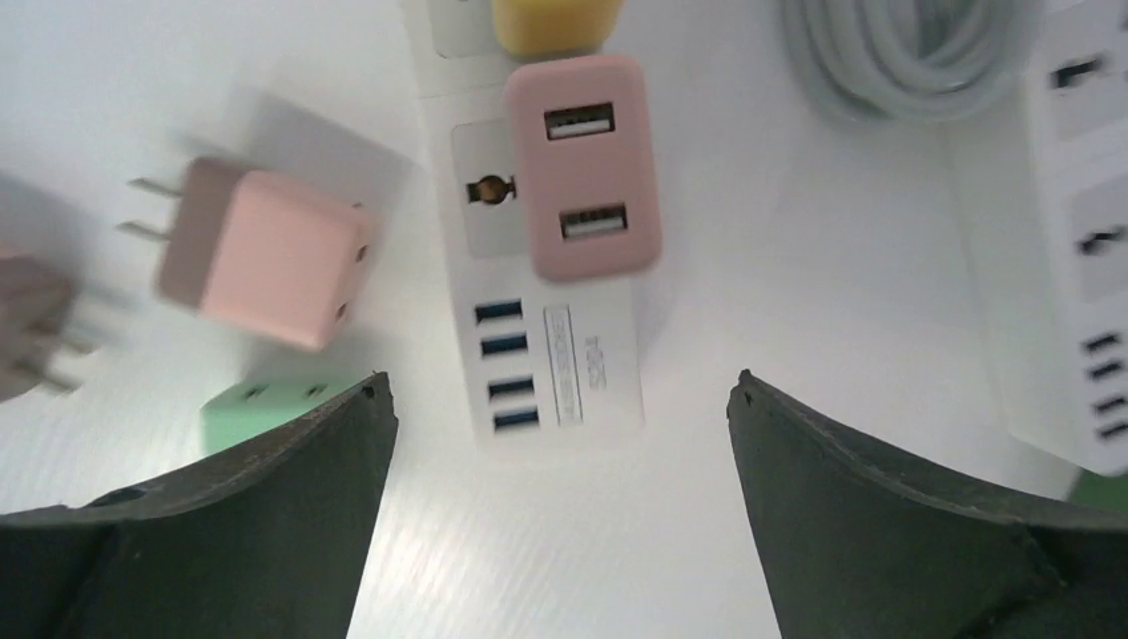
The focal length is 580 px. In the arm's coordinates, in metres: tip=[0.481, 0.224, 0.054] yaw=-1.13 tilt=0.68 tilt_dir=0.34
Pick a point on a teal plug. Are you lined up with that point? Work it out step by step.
Teal plug: at (252, 406)
Going straight down, the gripper lands at: (559, 368)
Offset right in the image: about -0.088 m
Offset up in the image: about -0.011 m
Image right, in the arm's axes = (cos(yaw), sin(yaw)) = (cos(-1.13), sin(-1.13)) = (0.427, -0.904)
Image up, in the arm's axes = (-sin(yaw), cos(yaw)) = (0.904, 0.427)
Move = offset right * image right + offset up * image up = -0.088 * (0.427, -0.904) + (-0.011) * (0.904, 0.427) = (-0.048, 0.075) m
New position = tip + move = (0.481, 0.224) + (-0.048, 0.075) = (0.433, 0.299) m
Distance to move = sqrt((-0.048)^2 + 0.075^2) = 0.089 m
Lined up (within 0.02 m)? 0.089 >= 0.02, so no
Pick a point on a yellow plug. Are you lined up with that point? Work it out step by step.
Yellow plug: at (542, 27)
Going straight down, the gripper lands at: (559, 368)
Offset right in the image: about -0.005 m
Offset up in the image: about 0.081 m
Image right, in the arm's axes = (cos(yaw), sin(yaw)) = (cos(-1.13), sin(-1.13)) = (0.427, -0.904)
Image up, in the arm's axes = (-sin(yaw), cos(yaw)) = (0.904, 0.427)
Move = offset right * image right + offset up * image up = -0.005 * (0.427, -0.904) + 0.081 * (0.904, 0.427) = (0.071, 0.039) m
New position = tip + move = (0.481, 0.224) + (0.071, 0.039) = (0.552, 0.263) m
Distance to move = sqrt(0.071^2 + 0.039^2) = 0.081 m
Lined up (within 0.02 m)? 0.081 >= 0.02, so no
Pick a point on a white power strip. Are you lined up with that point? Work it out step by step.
White power strip: at (1039, 153)
Going straight down, the gripper lands at: (559, 368)
Offset right in the image: about 0.139 m
Offset up in the image: about 0.060 m
Image right, in the arm's axes = (cos(yaw), sin(yaw)) = (cos(-1.13), sin(-1.13)) = (0.427, -0.904)
Image up, in the arm's axes = (-sin(yaw), cos(yaw)) = (0.904, 0.427)
Move = offset right * image right + offset up * image up = 0.139 * (0.427, -0.904) + 0.060 * (0.904, 0.427) = (0.114, -0.100) m
New position = tip + move = (0.481, 0.224) + (0.114, -0.100) = (0.595, 0.124) m
Distance to move = sqrt(0.114^2 + (-0.100)^2) = 0.152 m
Lined up (within 0.02 m)? 0.152 >= 0.02, so no
